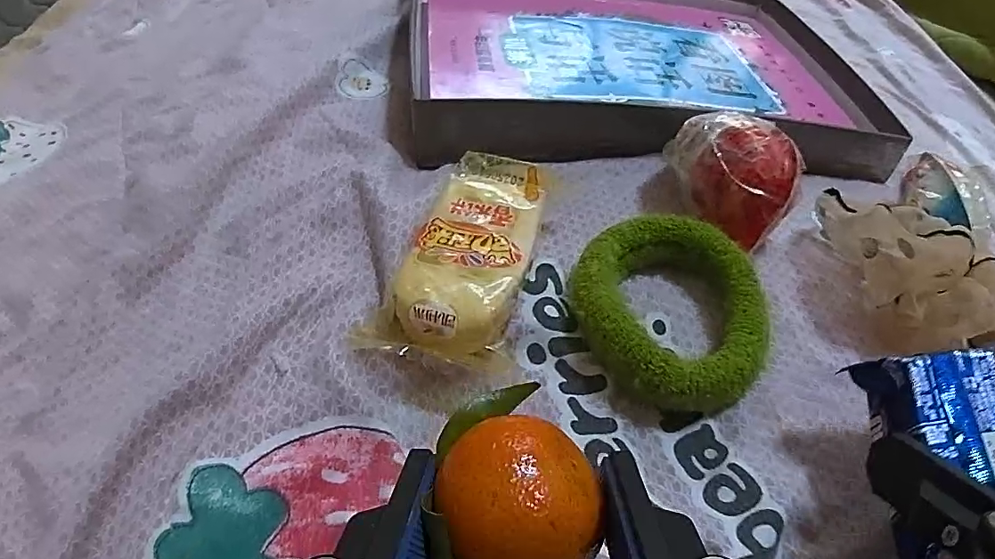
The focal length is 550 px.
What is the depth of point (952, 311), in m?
0.162
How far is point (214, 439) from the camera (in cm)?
14.4
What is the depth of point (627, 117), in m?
0.240
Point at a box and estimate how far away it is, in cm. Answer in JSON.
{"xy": [649, 141], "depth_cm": 25.3}
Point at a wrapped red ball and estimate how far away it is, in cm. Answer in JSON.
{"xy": [739, 177], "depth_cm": 19.6}
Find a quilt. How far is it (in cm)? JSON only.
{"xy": [88, 211], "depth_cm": 19.6}
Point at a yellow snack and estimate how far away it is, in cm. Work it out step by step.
Location: (467, 269)
Edges: (413, 238), (525, 271)
Size in pixels = sqrt((525 - 413)^2 + (271 - 238)^2) = 117 px
Actual size: about 3.9 cm
Depth = focal length * actual size / size in pixels = 550 * 3.9 / 117 = 18.3 cm
